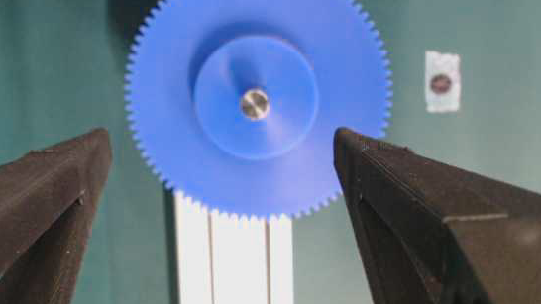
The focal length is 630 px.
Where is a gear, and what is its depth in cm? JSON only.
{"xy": [258, 58], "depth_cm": 27.5}
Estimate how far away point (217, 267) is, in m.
0.332
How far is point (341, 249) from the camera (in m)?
0.353
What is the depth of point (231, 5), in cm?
28.0
